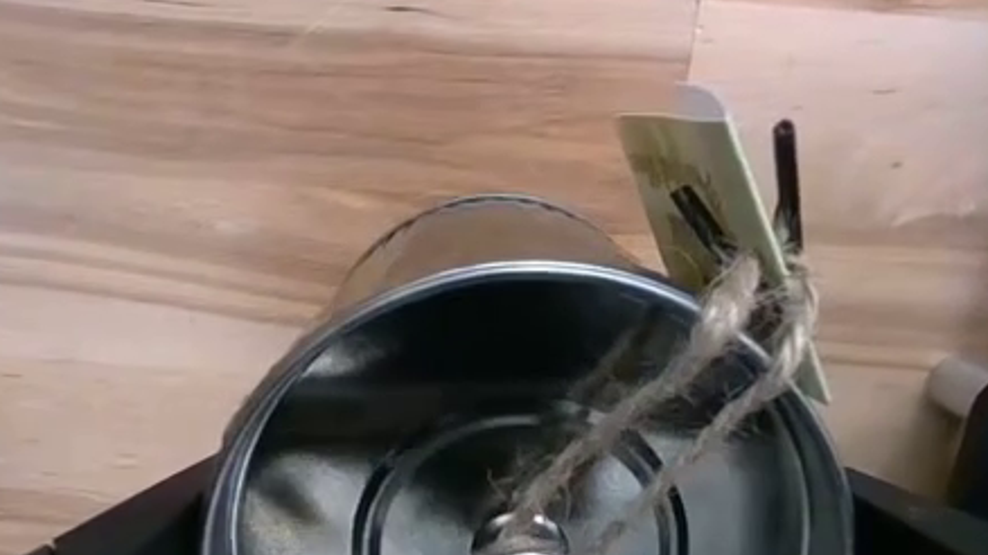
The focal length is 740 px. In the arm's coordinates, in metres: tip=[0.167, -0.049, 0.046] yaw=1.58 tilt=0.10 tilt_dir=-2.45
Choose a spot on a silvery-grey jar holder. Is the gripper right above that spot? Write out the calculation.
Silvery-grey jar holder: pixel (533, 533)
Where the gripper would land: (525, 477)
Gap right in the picture ≈ 0.000 m
Gap up in the picture ≈ 0.006 m, ignoring height (the point only appears below the landing spot because of the viewpoint)
Picture right, in the arm's axes = (cos(yaw), sin(yaw)) = (cos(1.58), sin(1.58)) = (-0.009, 1.000)
Picture up, in the arm's axes = (-sin(yaw), cos(yaw)) = (-1.000, -0.009)
Move = gap right * picture right + gap up * picture up = 0.000 * (-0.009, 1.000) + 0.006 * (-1.000, -0.009) = (-0.006, 0.000) m
Target = tip + move = (0.167, -0.049) + (-0.006, 0.000) = (0.161, -0.049) m
Distance to move = sqrt((-0.006)^2 + 0.000^2) = 0.006 m
Lined up (within 0.02 m)? 0.006 < 0.02, so yes
